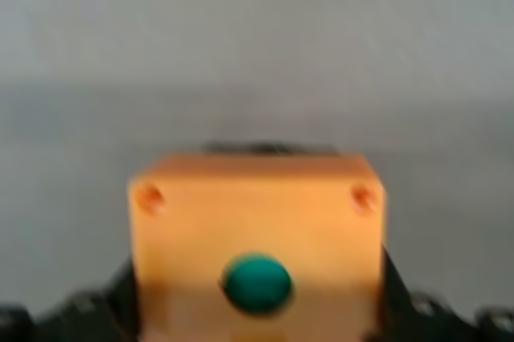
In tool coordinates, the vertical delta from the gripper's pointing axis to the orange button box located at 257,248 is 2 centimeters up.
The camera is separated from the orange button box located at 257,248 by 12 centimeters.
